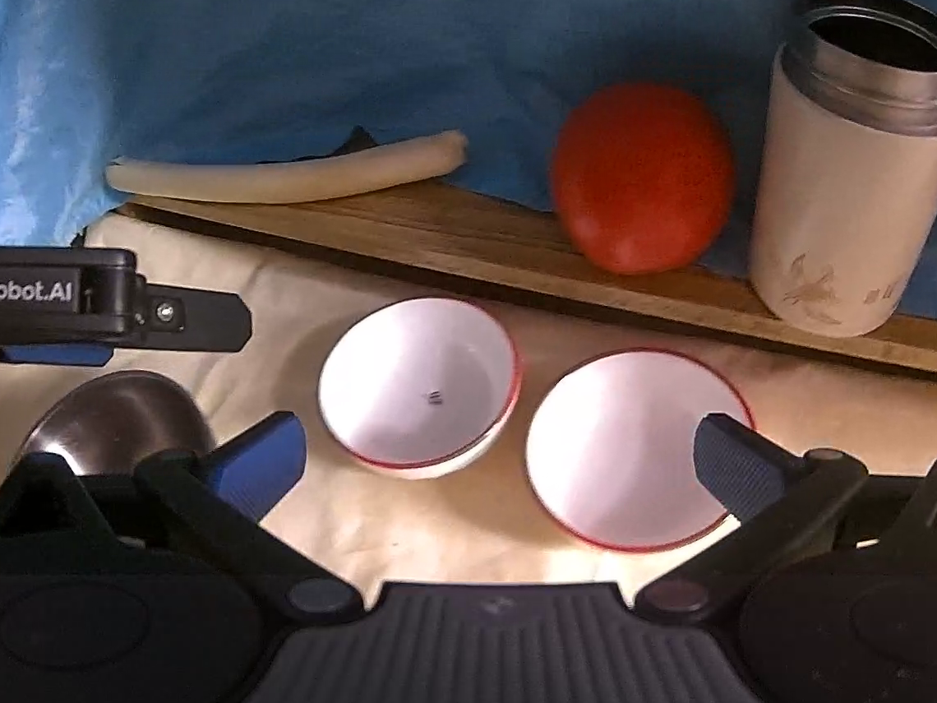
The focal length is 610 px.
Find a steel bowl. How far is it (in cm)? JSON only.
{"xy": [115, 424], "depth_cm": 24.2}
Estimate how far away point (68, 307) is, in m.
0.108
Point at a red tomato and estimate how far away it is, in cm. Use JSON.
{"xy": [641, 178], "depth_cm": 20.0}
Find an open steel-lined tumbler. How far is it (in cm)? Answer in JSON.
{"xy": [863, 178], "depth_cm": 15.2}
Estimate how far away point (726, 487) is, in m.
0.110
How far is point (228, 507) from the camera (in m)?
0.073
